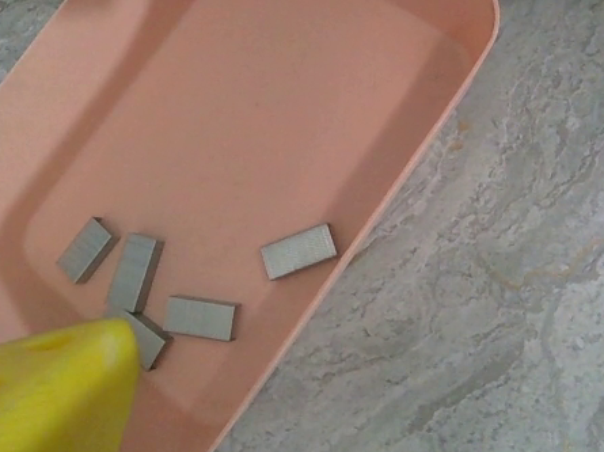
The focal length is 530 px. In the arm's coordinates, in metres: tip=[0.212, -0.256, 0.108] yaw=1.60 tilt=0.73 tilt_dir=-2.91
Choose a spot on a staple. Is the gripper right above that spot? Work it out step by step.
Staple: at (92, 243)
Going straight down, the gripper lands at: (426, 323)
Gap right in the picture ~ -0.124 m
Gap up in the picture ~ 0.028 m
Picture right, in the arm's axes = (cos(yaw), sin(yaw)) = (cos(1.60), sin(1.60)) = (-0.029, 1.000)
Picture up, in the arm's axes = (-sin(yaw), cos(yaw)) = (-1.000, -0.029)
Move = gap right * picture right + gap up * picture up = -0.124 * (-0.029, 1.000) + 0.028 * (-1.000, -0.029) = (-0.024, -0.125) m
Goal = tip + move = (0.212, -0.256) + (-0.024, -0.125) = (0.188, -0.381) m
Length of the move = sqrt((-0.024)**2 + (-0.125)**2) = 0.127 m
Lined up (within 0.02 m)? 0.127 >= 0.02, so no
